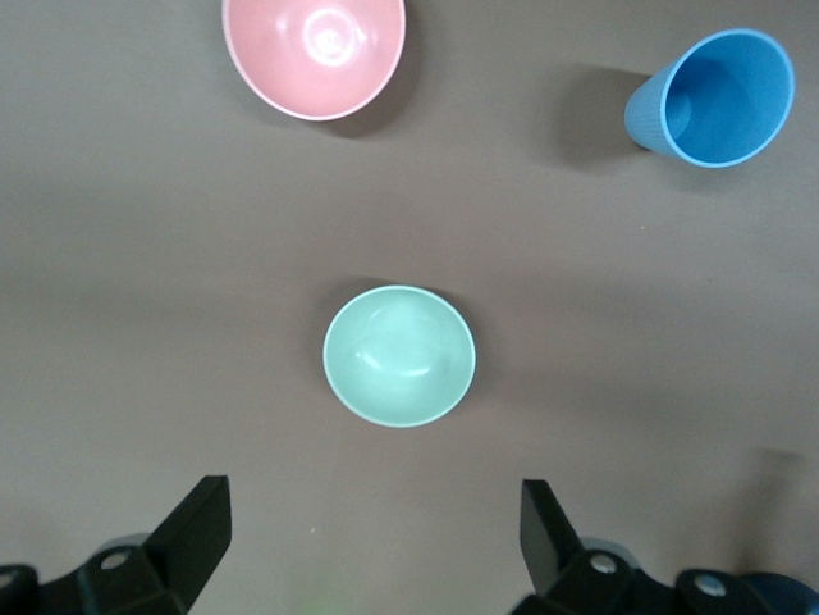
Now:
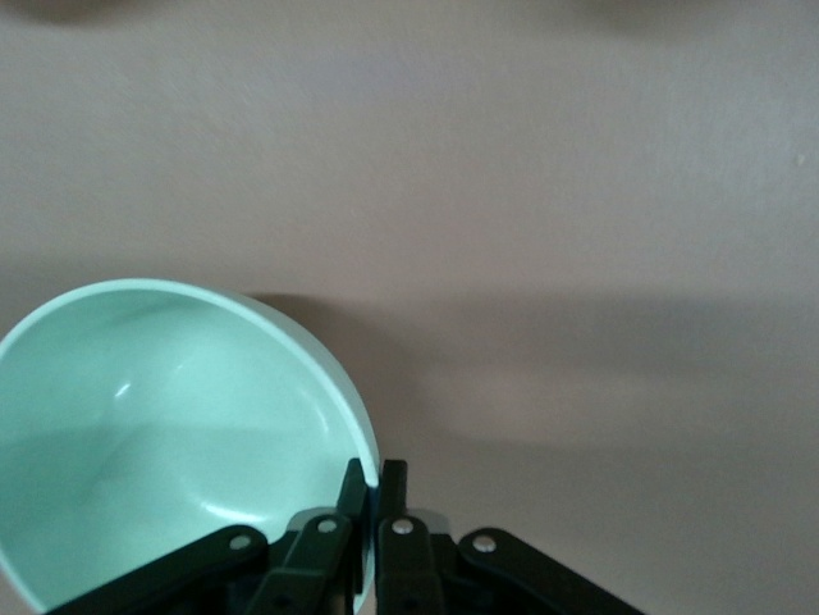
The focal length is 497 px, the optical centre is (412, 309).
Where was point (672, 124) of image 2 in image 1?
[592, 205]
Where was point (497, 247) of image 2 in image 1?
[515, 246]
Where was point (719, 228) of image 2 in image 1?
[607, 248]
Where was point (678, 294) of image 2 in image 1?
[587, 273]
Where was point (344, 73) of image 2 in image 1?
[463, 170]
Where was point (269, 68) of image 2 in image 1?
[433, 164]
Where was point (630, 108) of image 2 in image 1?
[576, 196]
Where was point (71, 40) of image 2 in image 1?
[354, 144]
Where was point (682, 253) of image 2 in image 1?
[590, 256]
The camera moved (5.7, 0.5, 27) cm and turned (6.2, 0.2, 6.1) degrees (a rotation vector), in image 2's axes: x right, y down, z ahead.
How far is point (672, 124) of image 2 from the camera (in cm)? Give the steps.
In image 1: (592, 205)
Lens distortion: small
With the camera's turn undone = (592, 205) rotated by (-6.2, -0.2, -6.1) degrees = (578, 242)
Shift in y = 242 - 124 = 118 px
Pixels from centre = 242 - 309 = -67 px
Depth = (focal length × move down - pixels from centre × move ahead) / shift = (497 × 0.5 - (-67) × 27) / 118 = (248.5 - (-1809)) / 118 = 2057.5 / 118 = 17.4 cm
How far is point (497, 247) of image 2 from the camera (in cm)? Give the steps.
In image 1: (515, 246)
Lens distortion: small
With the camera's turn undone = (515, 246) rotated by (-6.2, -0.2, -6.1) degrees = (508, 290)
Shift in y = 290 - 247 = 43 px
Pixels from centre = 290 - 309 = -19 px
Depth = (focal length × move down - pixels from centre × move ahead) / shift = (497 × 0.5 - (-19) × 27) / 43 = (248.5 - (-513)) / 43 = 761.5 / 43 = 17.7 cm
